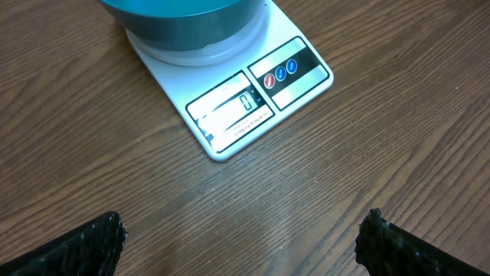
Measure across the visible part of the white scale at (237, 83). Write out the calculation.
Real span: about 15.1 cm
Edges: (170, 100), (288, 18)
Span in pixels = sqrt((288 - 170)^2 + (100 - 18)^2) = 144 px
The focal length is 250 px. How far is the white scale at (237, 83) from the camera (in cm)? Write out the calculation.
Depth = focal length * real span / span in pixels = 250 * 15.1 / 144 = 26.2 cm
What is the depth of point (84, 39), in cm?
27.5
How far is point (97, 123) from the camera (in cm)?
24.8
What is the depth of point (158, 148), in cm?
24.2
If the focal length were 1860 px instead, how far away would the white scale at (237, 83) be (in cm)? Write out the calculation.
Depth = focal length * real span / span in pixels = 1860 * 15.1 / 144 = 195.0 cm
